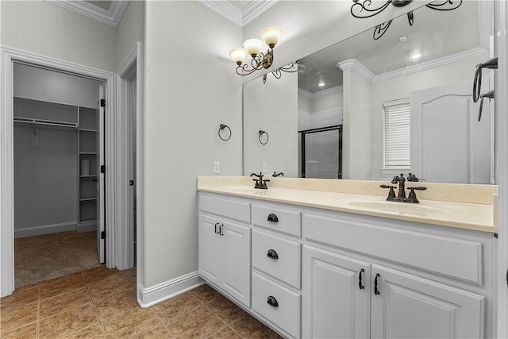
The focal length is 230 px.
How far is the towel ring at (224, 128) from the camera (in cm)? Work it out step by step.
Edges: (224, 124), (224, 141)
Real size ≈ 16.7 cm
Size in the image = 141 - 124 = 17 px
Depth = focal length × real size / size in the image = 230 × 16.7 / 17 = 225.9 cm
